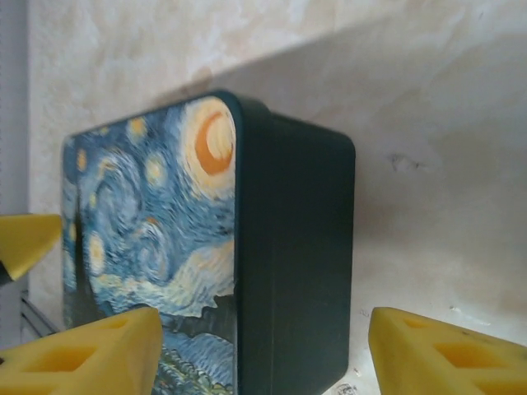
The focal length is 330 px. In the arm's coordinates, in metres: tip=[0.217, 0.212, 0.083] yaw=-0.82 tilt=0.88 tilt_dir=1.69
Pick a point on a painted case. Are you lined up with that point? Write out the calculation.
Painted case: at (149, 177)
Going straight down, the gripper lands at: (377, 281)
Gap right in the image ≈ -0.060 m
Gap up in the image ≈ 0.047 m
Image right, in the arm's axes = (cos(yaw), sin(yaw)) = (cos(-0.82), sin(-0.82)) = (0.682, -0.731)
Image up, in the arm's axes = (-sin(yaw), cos(yaw)) = (0.731, 0.682)
Move = gap right * image right + gap up * image up = -0.060 * (0.682, -0.731) + 0.047 * (0.731, 0.682) = (-0.007, 0.076) m
Goal = tip + move = (0.217, 0.212) + (-0.007, 0.076) = (0.210, 0.288) m
Length of the move = sqrt((-0.007)^2 + 0.076^2) = 0.076 m
Lined up (within 0.02 m)? 0.076 >= 0.02, so no
